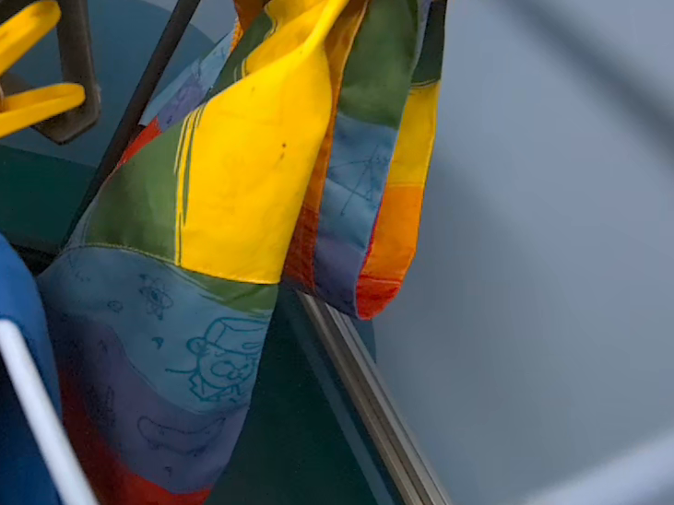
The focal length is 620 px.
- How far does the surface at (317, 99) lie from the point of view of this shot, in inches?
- 8.6 in
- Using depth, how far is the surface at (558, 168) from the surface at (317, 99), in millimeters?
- 517 mm
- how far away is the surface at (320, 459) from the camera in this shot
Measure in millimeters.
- 719 mm
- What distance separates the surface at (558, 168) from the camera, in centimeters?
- 69.6 cm
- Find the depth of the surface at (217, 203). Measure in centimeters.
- 22.2 cm
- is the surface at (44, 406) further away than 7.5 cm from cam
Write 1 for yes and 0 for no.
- 1
